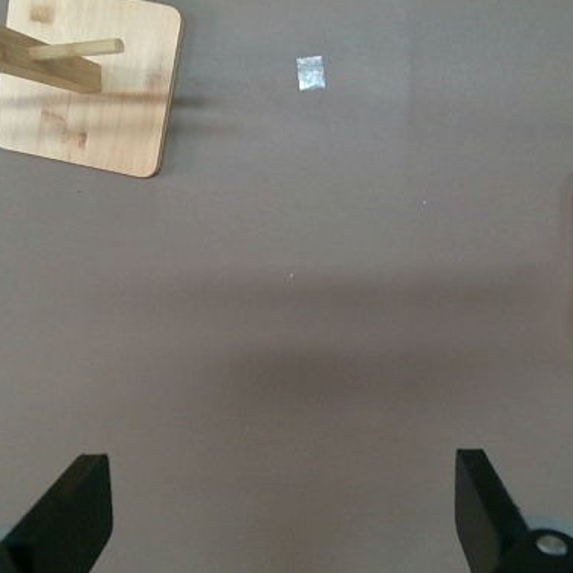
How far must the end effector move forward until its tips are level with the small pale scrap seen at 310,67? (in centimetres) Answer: 39.2
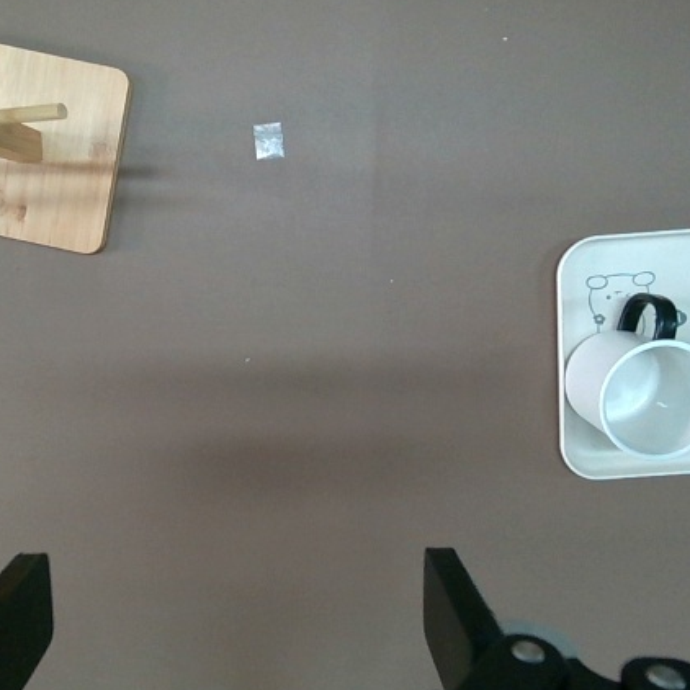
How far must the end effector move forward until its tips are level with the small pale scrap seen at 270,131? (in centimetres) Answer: 39.1
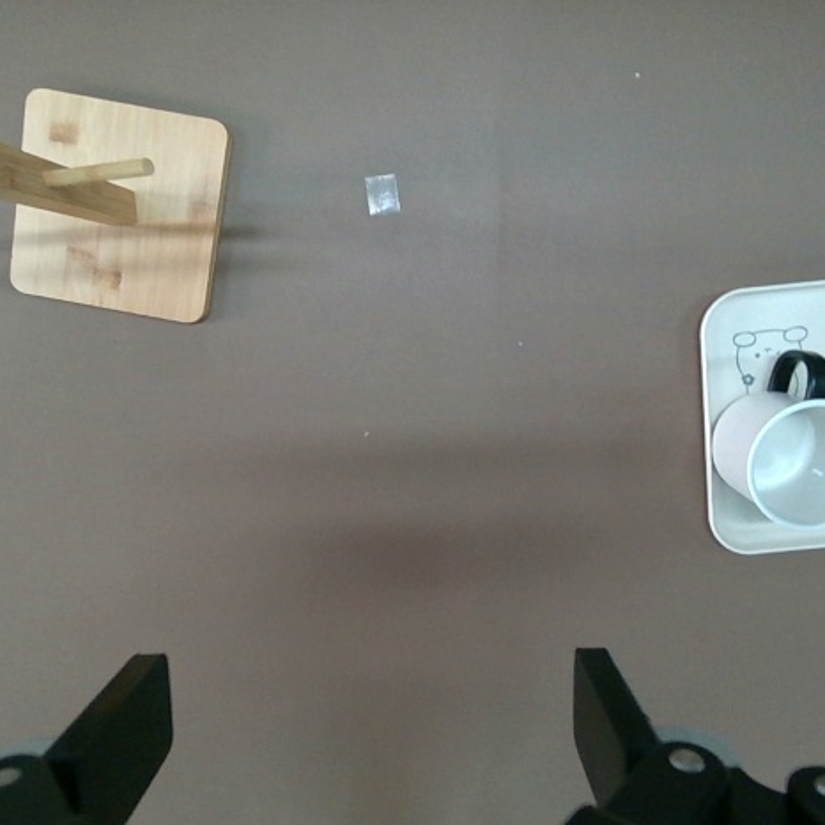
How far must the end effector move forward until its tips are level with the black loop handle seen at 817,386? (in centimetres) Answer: 31.9
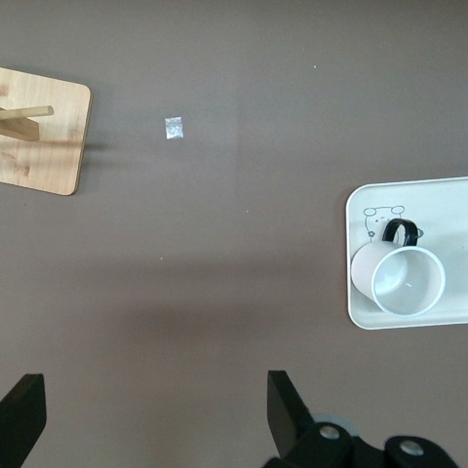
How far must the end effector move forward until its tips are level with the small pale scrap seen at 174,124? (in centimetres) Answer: 39.2
